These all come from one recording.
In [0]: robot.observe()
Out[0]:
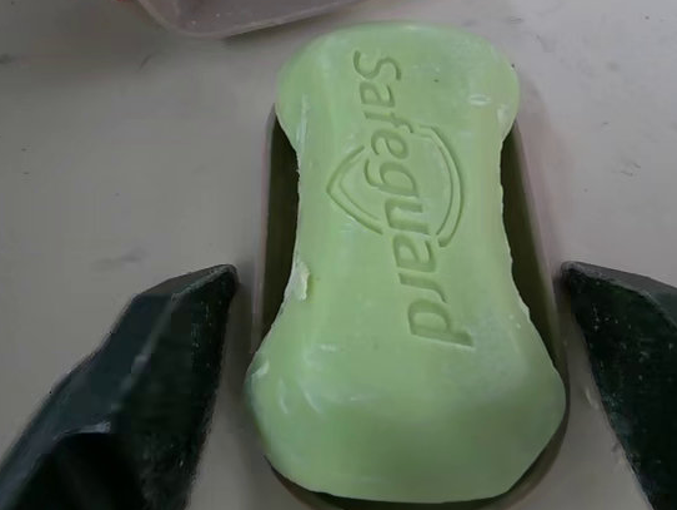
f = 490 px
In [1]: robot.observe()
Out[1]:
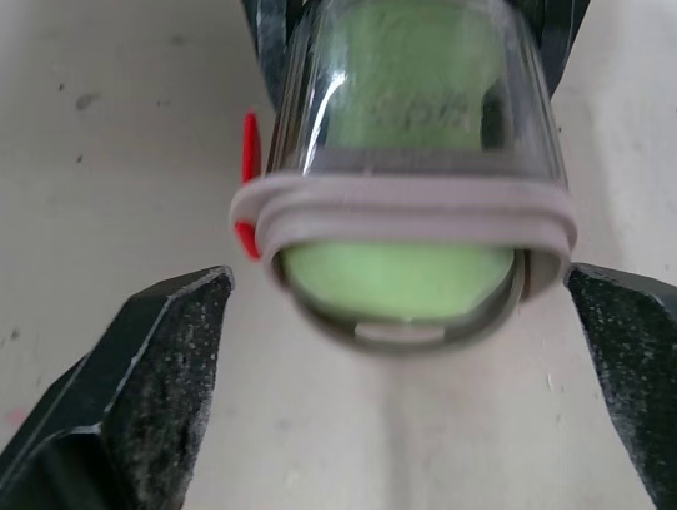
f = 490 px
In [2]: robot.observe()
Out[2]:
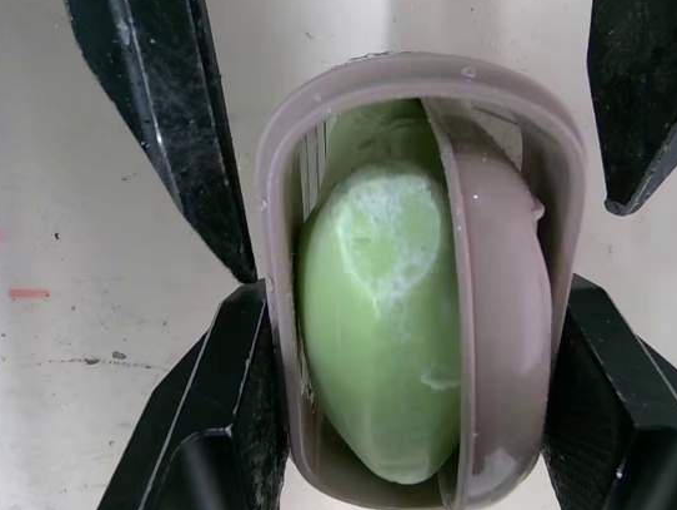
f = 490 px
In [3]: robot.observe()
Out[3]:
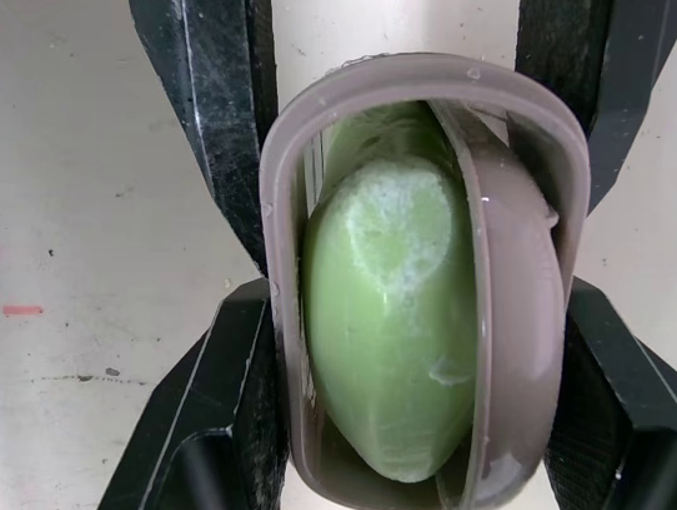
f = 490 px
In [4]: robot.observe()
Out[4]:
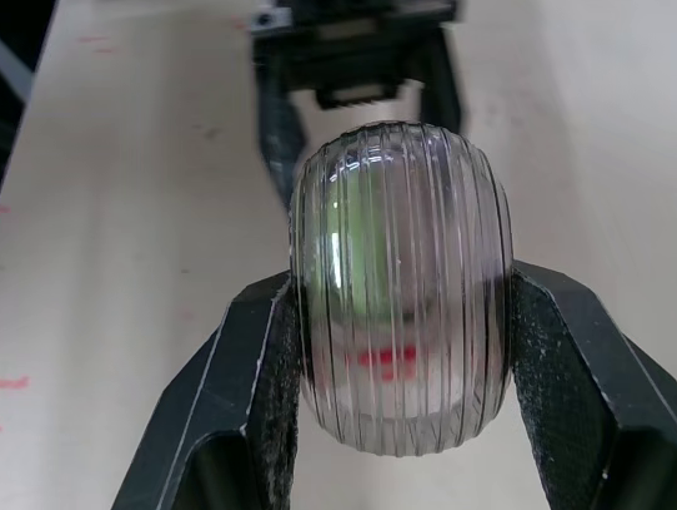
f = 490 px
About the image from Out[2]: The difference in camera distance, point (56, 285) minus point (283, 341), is 7.1 cm.
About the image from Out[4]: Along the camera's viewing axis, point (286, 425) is 8.0 cm out.
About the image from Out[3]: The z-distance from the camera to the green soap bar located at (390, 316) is 5.7 cm.
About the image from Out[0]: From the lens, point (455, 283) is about 7.5 cm away.
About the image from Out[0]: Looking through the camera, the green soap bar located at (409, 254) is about 7.7 cm away.
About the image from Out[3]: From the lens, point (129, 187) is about 13.5 cm away.
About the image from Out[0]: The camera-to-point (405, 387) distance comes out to 6.9 cm.
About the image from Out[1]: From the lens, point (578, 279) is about 9.3 cm away.
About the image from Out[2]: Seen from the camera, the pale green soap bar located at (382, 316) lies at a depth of 5.9 cm.
